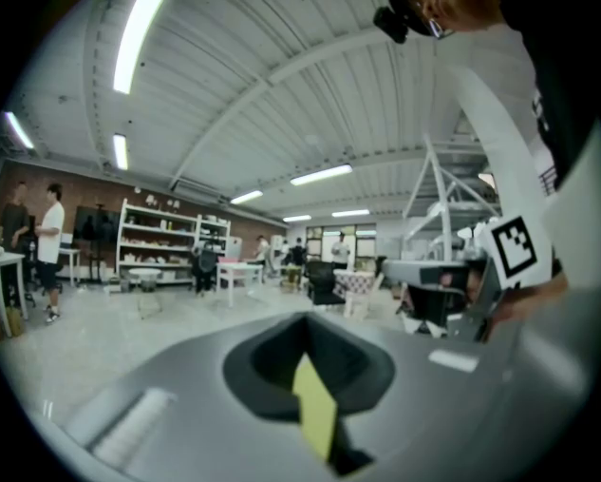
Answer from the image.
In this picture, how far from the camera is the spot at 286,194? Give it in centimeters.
The z-distance from the camera to the spot at 286,194 is 418.8 cm.
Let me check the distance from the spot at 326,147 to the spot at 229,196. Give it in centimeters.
The vector from the spot at 326,147 to the spot at 229,196 has a length of 339.0 cm.
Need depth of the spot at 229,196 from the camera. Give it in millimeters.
From the viewpoint of this photo, the spot at 229,196 is 4181 mm away.
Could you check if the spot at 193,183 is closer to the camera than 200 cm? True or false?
False.
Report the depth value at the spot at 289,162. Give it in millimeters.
The spot at 289,162 sits 2588 mm from the camera.
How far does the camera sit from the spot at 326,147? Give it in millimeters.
The camera sees the spot at 326,147 at a depth of 2125 mm.
